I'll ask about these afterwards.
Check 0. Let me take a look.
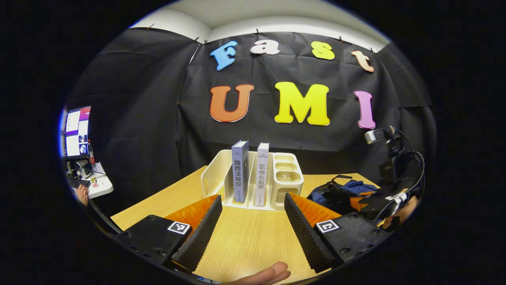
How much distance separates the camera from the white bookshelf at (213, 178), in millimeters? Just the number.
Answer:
469
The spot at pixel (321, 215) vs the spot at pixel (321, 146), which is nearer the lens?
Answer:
spot at pixel (321, 215)
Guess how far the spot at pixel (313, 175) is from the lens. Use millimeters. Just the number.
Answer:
681
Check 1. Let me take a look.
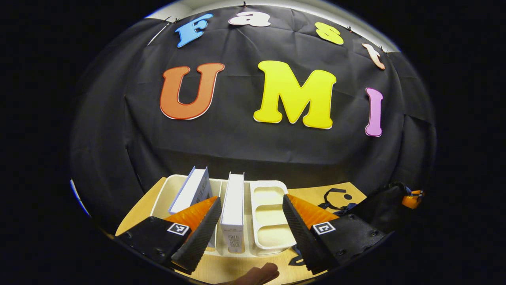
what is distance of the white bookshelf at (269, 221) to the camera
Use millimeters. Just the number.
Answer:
226
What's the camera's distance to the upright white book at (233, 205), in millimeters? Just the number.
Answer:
173
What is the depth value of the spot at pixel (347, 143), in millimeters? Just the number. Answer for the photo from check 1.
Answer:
478
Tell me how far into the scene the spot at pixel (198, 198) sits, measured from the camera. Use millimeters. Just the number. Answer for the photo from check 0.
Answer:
393
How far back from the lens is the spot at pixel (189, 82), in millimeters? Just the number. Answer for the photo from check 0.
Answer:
757
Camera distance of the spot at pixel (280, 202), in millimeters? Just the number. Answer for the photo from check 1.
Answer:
273
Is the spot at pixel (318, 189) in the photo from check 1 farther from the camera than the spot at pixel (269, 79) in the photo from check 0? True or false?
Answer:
false
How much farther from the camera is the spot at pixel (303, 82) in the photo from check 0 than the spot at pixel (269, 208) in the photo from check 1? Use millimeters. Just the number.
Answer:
376
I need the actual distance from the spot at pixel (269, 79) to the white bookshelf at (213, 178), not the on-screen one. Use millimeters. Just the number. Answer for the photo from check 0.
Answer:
716
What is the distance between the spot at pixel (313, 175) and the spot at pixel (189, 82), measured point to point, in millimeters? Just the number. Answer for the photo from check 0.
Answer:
1129
